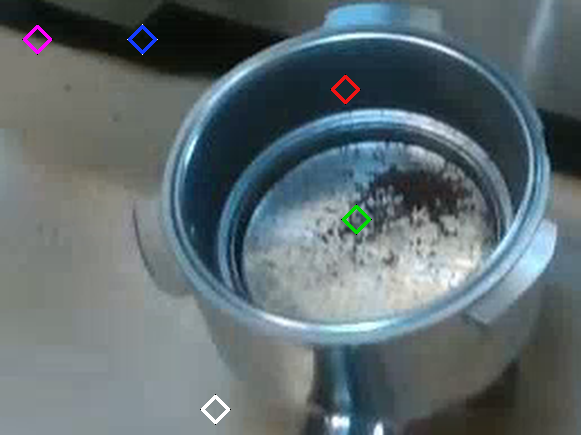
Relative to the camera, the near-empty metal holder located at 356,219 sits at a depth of 228 mm.
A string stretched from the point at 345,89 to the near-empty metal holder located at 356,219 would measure 22 mm.
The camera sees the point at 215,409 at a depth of 264 mm.
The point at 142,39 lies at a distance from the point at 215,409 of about 113 mm.
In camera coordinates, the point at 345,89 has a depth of 231 mm.
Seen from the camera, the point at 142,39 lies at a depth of 341 mm.
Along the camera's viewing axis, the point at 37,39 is 346 mm out.
